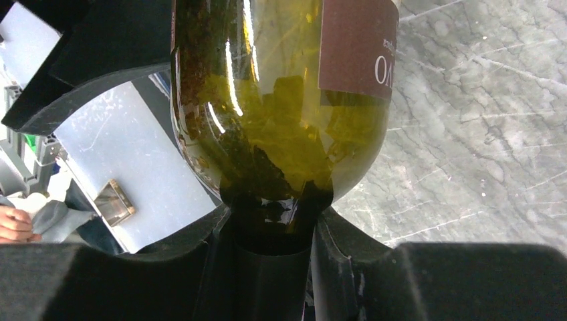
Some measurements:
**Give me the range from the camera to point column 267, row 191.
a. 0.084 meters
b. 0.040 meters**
a. 0.084 meters

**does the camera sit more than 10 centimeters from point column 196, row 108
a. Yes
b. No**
b. No

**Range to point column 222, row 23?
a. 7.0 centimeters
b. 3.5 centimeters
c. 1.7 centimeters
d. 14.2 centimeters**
a. 7.0 centimeters

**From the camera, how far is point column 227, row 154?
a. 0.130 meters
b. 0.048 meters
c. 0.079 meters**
c. 0.079 meters

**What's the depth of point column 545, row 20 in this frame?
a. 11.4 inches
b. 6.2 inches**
b. 6.2 inches

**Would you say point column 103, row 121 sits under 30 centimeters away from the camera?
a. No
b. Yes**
a. No

